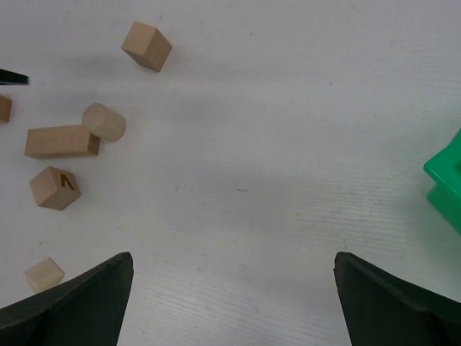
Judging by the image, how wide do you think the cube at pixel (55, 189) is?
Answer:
Something like 0.046 meters.
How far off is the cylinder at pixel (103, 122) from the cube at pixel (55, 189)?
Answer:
Just about 0.081 meters.
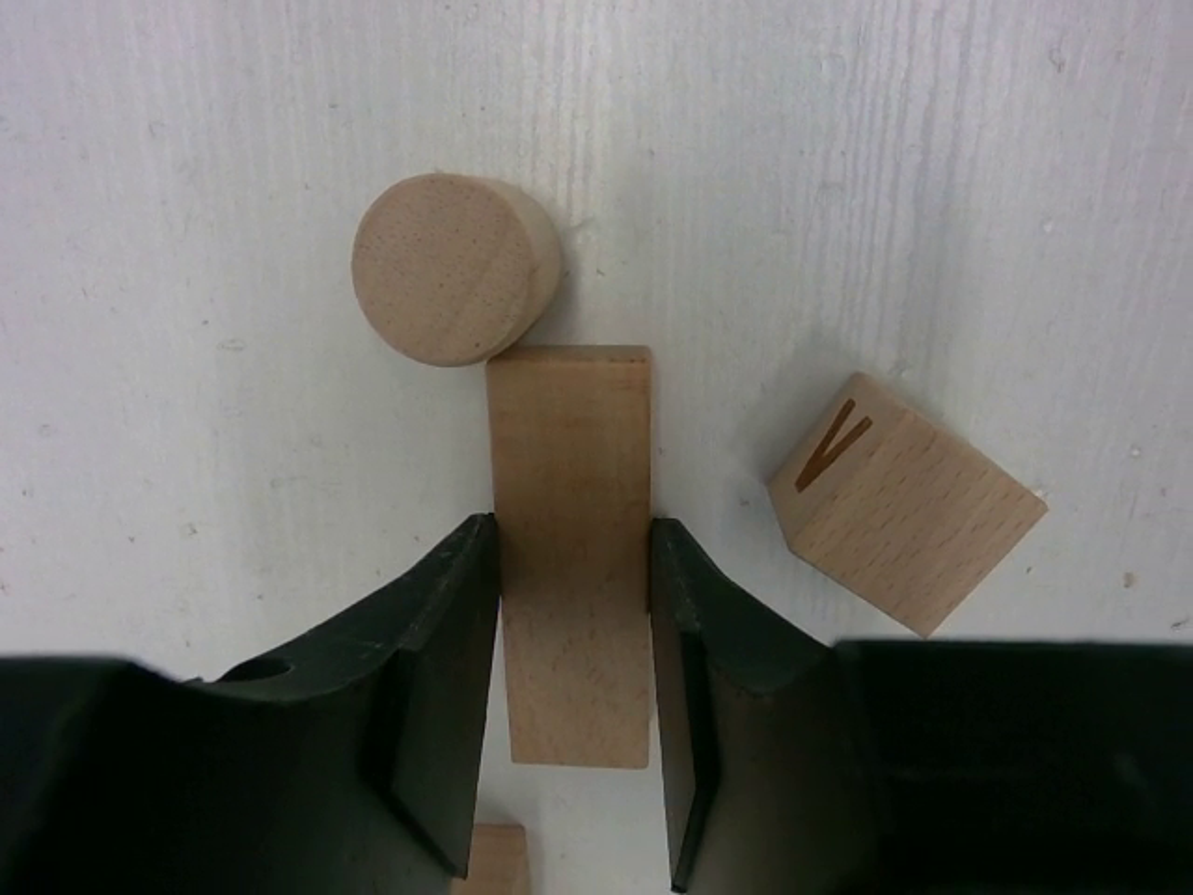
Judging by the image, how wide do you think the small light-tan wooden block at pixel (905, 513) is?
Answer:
Something like 0.040 meters.
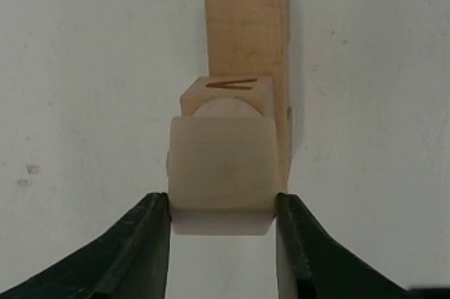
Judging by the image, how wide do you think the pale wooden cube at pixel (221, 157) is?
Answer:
Something like 0.030 meters.
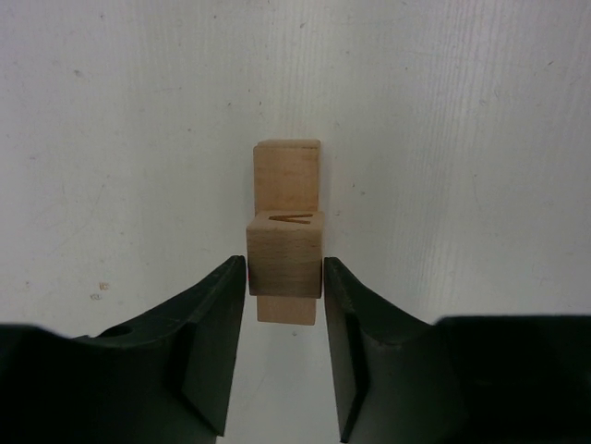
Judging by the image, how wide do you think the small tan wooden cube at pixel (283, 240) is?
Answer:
Something like 0.029 meters.
